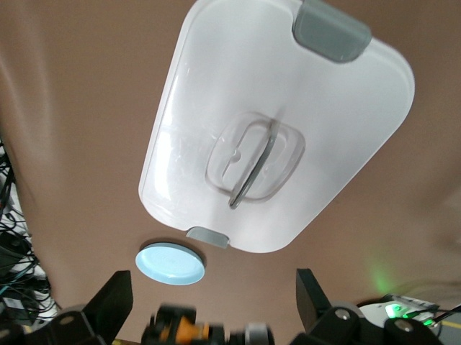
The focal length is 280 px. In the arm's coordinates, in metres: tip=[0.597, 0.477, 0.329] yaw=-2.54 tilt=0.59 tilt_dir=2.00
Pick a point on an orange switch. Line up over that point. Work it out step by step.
Orange switch: at (184, 332)
Where the gripper would land: (213, 274)
Gap right in the image: about -0.010 m
Gap up in the image: about -0.002 m
Image right, in the arm's axes = (cos(yaw), sin(yaw)) = (cos(-2.54), sin(-2.54)) = (-0.824, -0.566)
Image up, in the arm's axes = (-sin(yaw), cos(yaw)) = (0.566, -0.824)
Move = gap right * image right + gap up * image up = -0.010 * (-0.824, -0.566) + (-0.002) * (0.566, -0.824) = (0.007, 0.007) m
New position = tip + move = (0.597, 0.477) + (0.007, 0.007) = (0.604, 0.484) m
Length of the move = sqrt(0.007^2 + 0.007^2) = 0.010 m
Already lined up (within 0.02 m)? 0.010 < 0.02, so yes
